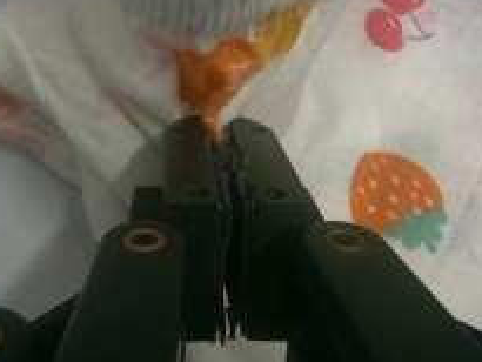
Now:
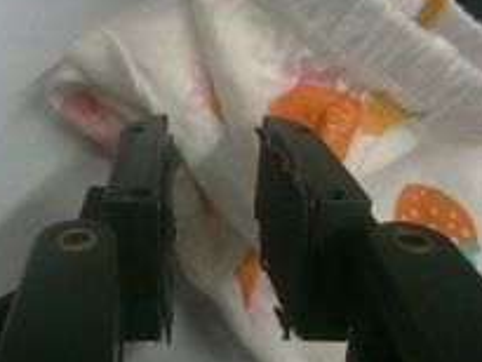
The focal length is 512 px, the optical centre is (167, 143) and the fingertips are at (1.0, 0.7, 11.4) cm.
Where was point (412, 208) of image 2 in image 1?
[371, 178]
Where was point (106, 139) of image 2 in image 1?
[14, 134]
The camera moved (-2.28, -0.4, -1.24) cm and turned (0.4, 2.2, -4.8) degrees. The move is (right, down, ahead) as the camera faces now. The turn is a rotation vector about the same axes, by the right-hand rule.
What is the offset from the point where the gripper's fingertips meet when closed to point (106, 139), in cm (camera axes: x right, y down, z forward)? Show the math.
In image 1: (14, 134)
Lens distortion: small
With the camera's turn undone = (14, 134) rotated by (-0.4, -2.2, 4.8) degrees = (-6, 124)
Shift in x = -6 - 106 = -112 px
Pixels from centre = -6 - 167 = -173 px
Depth = (focal length × move right - pixels from centre × move ahead) / shift = (512 × (-2.28) - (-173) × (-1.24)) / (-112) = (-1167.36 - 214.52) / (-112) = -1381.88 / (-112) = 12.3 cm
Right of the camera = (x - centre x) × depth / focal length = (106 - 167) × 12.3 / 512 = -1.5 cm
Down from the camera = (y - centre y) × depth / focal length = (139 - 143) × 12.3 / 512 = -0.1 cm
From the fingertips = (right, down, depth) - fingertips = (-1.5, -0.1, 12.3) - (1.0, 0.7, 11.4) = (-2.5, -0.8, 0.9) cm
Would the fingertips close on that exact spot? maybe
